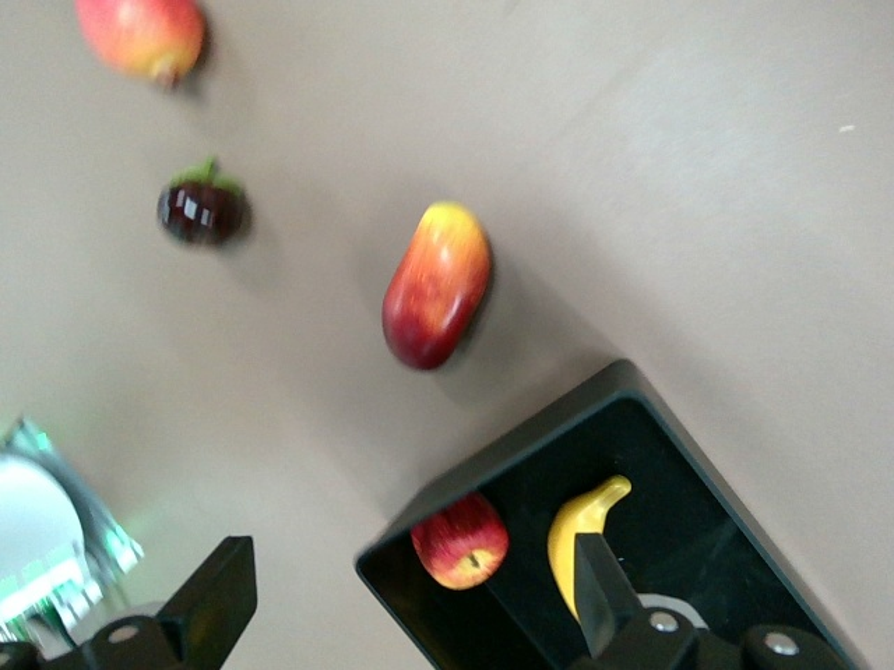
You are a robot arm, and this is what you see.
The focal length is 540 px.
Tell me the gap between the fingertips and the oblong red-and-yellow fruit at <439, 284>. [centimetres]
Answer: 22.1 centimetres.
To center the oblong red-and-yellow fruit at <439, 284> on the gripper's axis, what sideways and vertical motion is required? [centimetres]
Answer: 0.2 centimetres to the right; 8.3 centimetres up.
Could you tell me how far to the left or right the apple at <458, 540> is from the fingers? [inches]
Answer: 0.6 inches to the right.
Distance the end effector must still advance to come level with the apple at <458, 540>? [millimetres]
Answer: 232 millimetres.
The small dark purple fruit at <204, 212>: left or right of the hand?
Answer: Left.
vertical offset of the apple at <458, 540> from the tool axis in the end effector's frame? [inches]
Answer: 4.3 inches down.
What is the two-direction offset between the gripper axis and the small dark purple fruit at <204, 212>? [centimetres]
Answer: 18.0 centimetres to the left; 13.8 centimetres up.
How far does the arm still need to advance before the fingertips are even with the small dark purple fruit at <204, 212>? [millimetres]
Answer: 263 millimetres.
